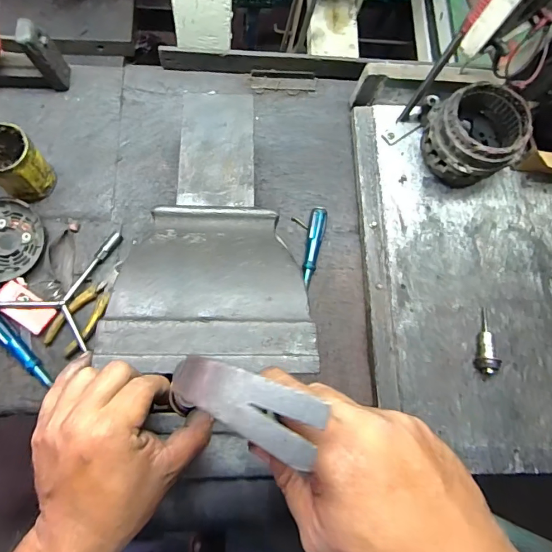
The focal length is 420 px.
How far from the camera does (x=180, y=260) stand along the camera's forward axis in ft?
1.368

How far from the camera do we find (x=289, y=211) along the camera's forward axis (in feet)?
2.311

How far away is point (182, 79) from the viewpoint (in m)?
0.726

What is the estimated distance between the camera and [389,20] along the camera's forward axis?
5.040 feet

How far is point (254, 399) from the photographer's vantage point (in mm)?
218

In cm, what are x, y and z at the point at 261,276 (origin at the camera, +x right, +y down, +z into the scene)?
(-1.5, -0.4, 40.9)

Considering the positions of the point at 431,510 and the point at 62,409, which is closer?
the point at 431,510

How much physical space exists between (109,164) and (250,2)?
94.3 centimetres

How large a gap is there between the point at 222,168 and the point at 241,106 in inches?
3.92

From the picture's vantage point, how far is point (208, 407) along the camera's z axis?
8.72 inches

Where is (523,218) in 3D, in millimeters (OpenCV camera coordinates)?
(414, -104, 723)

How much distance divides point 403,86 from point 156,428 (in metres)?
0.632

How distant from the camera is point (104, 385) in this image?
1.043 ft

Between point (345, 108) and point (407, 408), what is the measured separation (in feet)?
1.691

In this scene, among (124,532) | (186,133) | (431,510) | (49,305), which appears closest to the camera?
(431,510)

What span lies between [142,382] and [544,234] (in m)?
0.690

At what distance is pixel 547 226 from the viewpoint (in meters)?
0.724

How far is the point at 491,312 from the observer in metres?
0.679

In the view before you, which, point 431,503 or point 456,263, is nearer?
point 431,503

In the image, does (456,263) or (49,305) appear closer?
(49,305)

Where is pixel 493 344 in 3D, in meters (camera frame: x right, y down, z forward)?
(0.319, 0.095, 0.654)

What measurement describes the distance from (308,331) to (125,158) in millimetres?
490

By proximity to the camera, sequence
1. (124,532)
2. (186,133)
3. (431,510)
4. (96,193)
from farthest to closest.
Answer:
(96,193)
(186,133)
(124,532)
(431,510)
